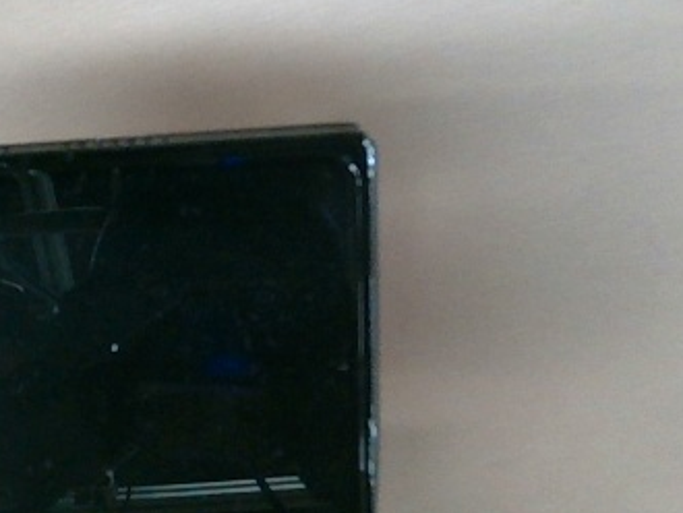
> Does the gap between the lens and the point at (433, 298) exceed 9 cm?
yes
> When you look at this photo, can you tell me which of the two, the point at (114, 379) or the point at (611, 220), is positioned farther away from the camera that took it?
the point at (611, 220)
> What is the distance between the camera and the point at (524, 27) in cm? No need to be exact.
roughly 18 cm
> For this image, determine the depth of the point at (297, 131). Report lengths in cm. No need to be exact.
roughly 11 cm
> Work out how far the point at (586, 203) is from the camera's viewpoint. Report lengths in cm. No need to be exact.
roughly 19 cm
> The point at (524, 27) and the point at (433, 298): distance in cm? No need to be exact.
roughly 6 cm
